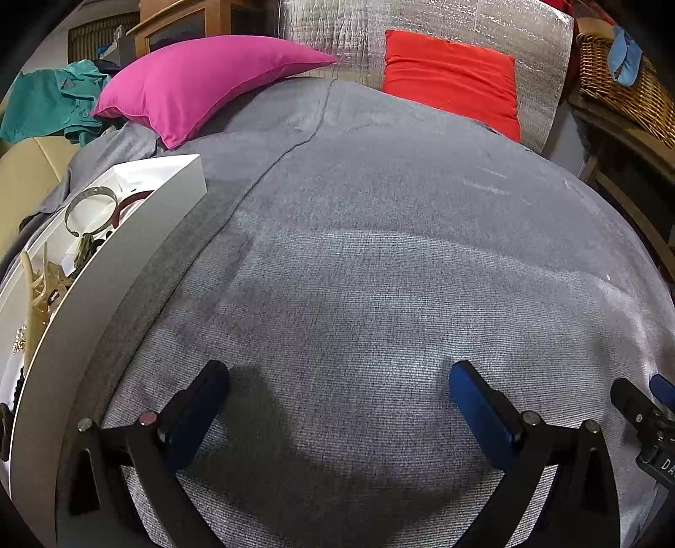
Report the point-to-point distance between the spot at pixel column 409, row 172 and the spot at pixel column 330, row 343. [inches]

Around 7.9 in

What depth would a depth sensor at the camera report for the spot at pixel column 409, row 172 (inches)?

Around 9.2 in

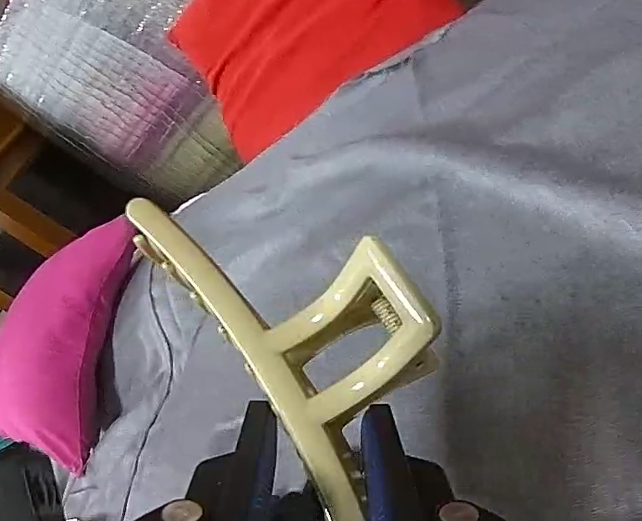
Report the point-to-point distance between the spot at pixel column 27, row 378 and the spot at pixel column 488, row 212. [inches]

Around 25.7 in

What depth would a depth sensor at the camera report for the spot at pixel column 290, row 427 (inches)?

Around 4.5 in

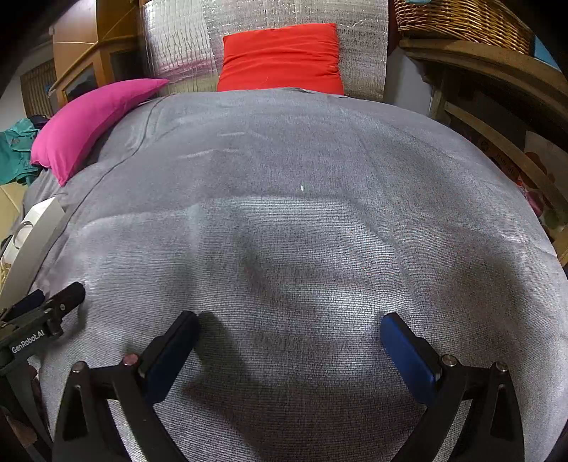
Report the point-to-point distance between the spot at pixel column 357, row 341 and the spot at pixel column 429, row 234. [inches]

Around 4.1 in

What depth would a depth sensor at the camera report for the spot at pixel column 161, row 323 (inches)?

Around 4.2 in

